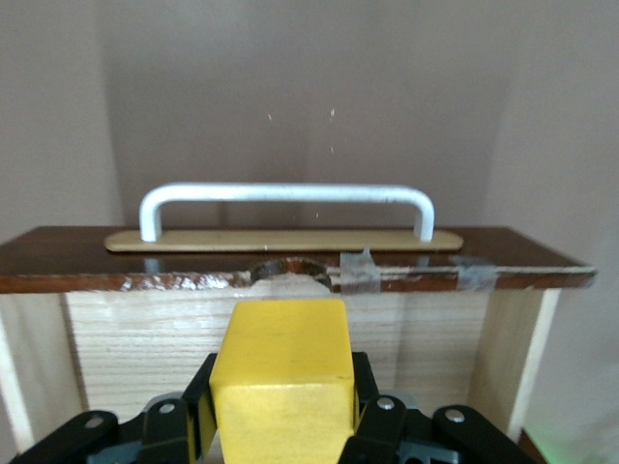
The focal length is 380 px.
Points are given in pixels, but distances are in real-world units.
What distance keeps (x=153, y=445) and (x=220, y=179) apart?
0.912ft

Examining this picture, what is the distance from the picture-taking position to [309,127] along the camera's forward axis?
0.34 metres

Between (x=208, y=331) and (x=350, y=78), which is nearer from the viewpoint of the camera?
(x=208, y=331)

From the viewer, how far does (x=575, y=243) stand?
1.331 feet

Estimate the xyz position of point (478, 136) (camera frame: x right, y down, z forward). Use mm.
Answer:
(158, -92, 353)

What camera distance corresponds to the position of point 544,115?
350mm

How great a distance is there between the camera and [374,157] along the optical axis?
13.82 inches

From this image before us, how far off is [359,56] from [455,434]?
0.983 ft

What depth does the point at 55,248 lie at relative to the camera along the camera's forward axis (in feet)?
0.65

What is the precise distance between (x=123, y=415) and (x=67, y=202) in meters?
0.20

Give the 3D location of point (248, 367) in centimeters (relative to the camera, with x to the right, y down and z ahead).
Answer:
(-2.3, 4.8, 13.4)

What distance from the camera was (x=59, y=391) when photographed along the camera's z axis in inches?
9.96

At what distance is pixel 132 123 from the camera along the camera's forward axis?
0.32m

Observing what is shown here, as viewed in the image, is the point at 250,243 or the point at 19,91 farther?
the point at 19,91

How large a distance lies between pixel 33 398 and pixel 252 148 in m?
0.24

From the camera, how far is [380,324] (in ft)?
0.93

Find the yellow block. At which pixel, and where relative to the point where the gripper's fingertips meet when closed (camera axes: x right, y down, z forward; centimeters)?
(282, 371), offset (0.1, -1.1, -3.2)
